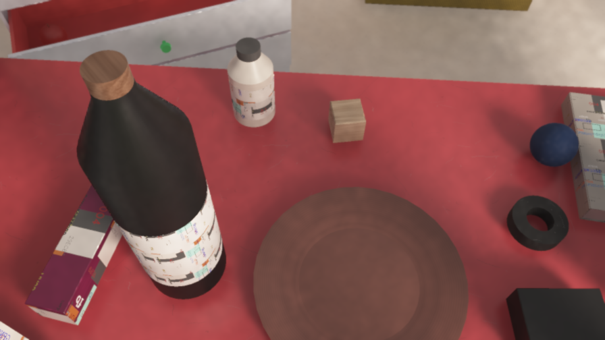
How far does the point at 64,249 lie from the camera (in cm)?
54.4

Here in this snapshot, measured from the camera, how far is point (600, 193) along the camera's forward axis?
610 millimetres

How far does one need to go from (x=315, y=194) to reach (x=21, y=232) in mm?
355

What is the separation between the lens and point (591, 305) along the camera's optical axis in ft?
1.717

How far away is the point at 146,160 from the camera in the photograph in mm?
358

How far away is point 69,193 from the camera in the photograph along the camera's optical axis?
2.067 ft

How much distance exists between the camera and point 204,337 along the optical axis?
53.3 centimetres

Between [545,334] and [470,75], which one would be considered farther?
[470,75]

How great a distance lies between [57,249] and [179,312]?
0.150 meters

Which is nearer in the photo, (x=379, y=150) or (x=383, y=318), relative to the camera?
(x=383, y=318)

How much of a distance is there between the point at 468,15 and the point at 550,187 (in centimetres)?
165.2

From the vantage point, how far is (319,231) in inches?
23.54

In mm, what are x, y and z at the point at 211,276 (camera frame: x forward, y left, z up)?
(541, 98, -114)

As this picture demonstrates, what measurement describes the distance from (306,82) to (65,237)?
1.265ft

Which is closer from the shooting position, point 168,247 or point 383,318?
point 168,247

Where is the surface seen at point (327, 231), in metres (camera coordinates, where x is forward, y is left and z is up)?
(0.600, -0.029, -0.073)

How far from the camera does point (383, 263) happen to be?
1.901ft
